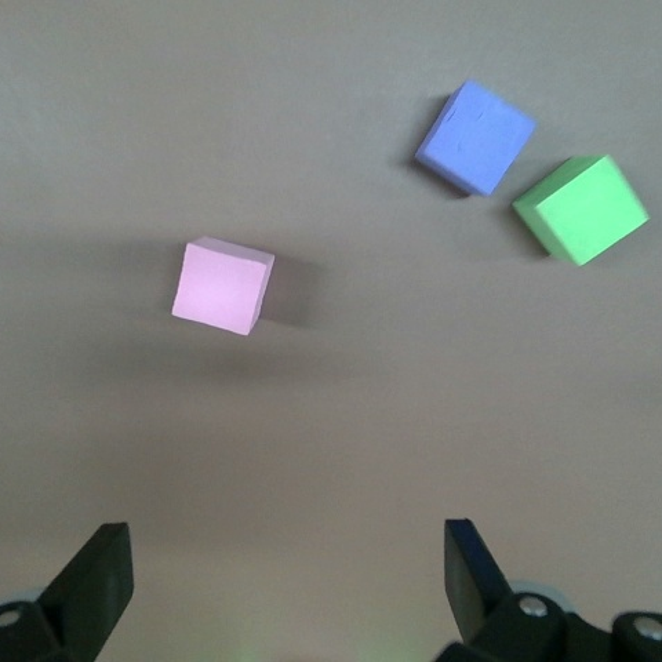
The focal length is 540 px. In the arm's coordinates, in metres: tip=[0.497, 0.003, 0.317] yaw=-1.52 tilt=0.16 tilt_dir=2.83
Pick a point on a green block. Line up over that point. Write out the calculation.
Green block: pixel (584, 207)
Going straight down, the gripper lands at: (329, 304)
Offset right in the image ~ 0.189 m
Offset up in the image ~ 0.086 m
Image right, in the arm's axes = (cos(yaw), sin(yaw)) = (cos(-1.52), sin(-1.52)) = (0.051, -0.999)
Image up, in the arm's axes = (-sin(yaw), cos(yaw)) = (0.999, 0.051)
Move = offset right * image right + offset up * image up = 0.189 * (0.051, -0.999) + 0.086 * (0.999, 0.051) = (0.096, -0.184) m
Target = tip + move = (0.497, 0.003) + (0.096, -0.184) = (0.593, -0.181) m
Length of the move = sqrt(0.096**2 + (-0.184)**2) = 0.208 m
Lined up before moving (within 0.02 m)? 0.208 >= 0.02, so no
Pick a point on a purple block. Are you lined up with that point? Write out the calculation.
Purple block: pixel (479, 134)
Going straight down, the gripper lands at: (329, 304)
Offset right in the image ~ 0.109 m
Offset up in the image ~ 0.137 m
Image right, in the arm's axes = (cos(yaw), sin(yaw)) = (cos(-1.52), sin(-1.52)) = (0.051, -0.999)
Image up, in the arm's axes = (-sin(yaw), cos(yaw)) = (0.999, 0.051)
Move = offset right * image right + offset up * image up = 0.109 * (0.051, -0.999) + 0.137 * (0.999, 0.051) = (0.142, -0.102) m
Target = tip + move = (0.497, 0.003) + (0.142, -0.102) = (0.639, -0.099) m
Length of the move = sqrt(0.142**2 + (-0.102)**2) = 0.175 m
Lined up (within 0.02 m)? 0.175 >= 0.02, so no
